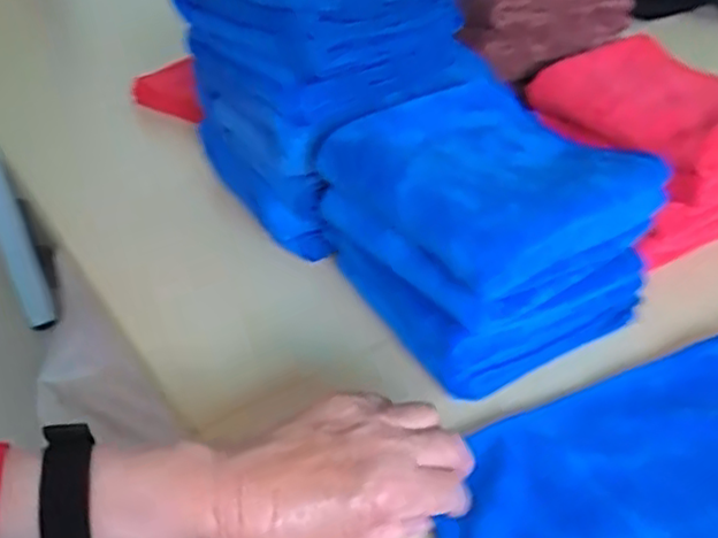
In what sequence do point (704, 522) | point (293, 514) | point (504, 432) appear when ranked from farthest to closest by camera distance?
1. point (504, 432)
2. point (704, 522)
3. point (293, 514)

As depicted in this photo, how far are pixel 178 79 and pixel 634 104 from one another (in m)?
0.535

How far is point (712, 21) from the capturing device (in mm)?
1071

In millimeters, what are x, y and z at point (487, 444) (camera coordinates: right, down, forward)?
(76, 104, 444)

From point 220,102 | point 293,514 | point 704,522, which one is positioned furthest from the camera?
point 220,102

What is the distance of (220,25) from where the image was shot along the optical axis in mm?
571

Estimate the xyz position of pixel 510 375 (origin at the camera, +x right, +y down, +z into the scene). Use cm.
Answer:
(9.9, 6.9, 48.9)

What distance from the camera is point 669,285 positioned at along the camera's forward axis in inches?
23.15

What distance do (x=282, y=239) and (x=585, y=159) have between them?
0.252 meters

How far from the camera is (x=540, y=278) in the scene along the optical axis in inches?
17.50

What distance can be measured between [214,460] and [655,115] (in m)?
0.418

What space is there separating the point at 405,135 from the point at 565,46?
0.253 metres

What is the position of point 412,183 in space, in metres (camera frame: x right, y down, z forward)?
(0.032, -0.051, 0.443)

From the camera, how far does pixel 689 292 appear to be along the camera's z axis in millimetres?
600

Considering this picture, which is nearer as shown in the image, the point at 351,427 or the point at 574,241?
the point at 351,427

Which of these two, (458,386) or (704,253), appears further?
(704,253)

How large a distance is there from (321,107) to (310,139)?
25 millimetres

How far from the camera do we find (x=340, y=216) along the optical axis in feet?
1.714

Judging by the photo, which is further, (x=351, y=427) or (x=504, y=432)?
(x=504, y=432)

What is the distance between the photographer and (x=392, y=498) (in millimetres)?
354

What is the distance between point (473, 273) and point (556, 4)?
33.0 centimetres

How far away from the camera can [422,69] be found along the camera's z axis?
0.579m

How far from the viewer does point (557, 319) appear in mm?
488
